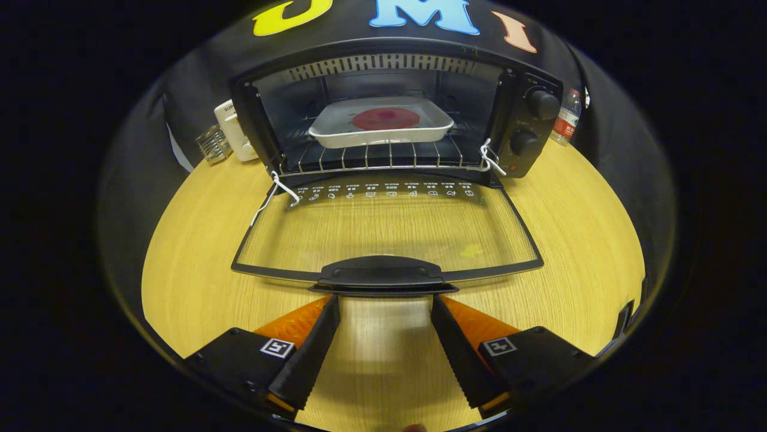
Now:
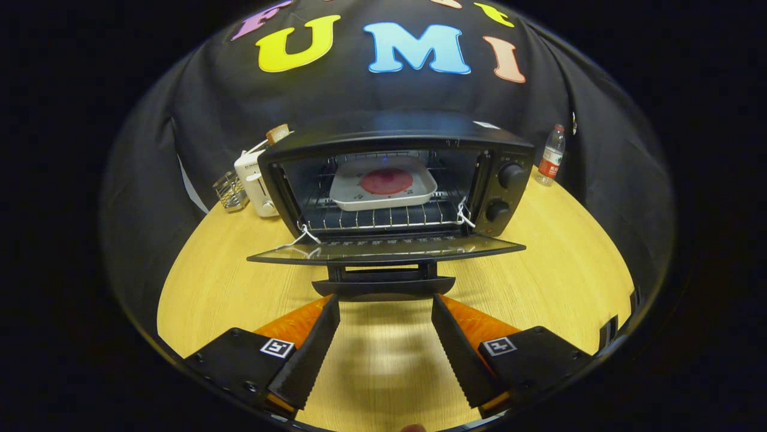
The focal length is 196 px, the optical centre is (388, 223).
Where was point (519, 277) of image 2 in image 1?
[546, 235]
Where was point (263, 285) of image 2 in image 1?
[234, 239]
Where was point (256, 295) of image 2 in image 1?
[226, 252]
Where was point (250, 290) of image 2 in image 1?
[220, 246]
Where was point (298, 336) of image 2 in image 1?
on the gripper
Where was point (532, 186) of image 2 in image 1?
[550, 142]
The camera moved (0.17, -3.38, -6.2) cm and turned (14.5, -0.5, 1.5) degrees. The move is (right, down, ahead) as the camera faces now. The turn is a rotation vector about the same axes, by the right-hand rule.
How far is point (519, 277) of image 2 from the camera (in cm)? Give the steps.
In image 1: (546, 235)
Lens distortion: too large to triangulate
Depth: about 22.9 cm
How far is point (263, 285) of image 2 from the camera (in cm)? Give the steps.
In image 1: (234, 239)
Lens distortion: too large to triangulate
Depth: about 23.6 cm
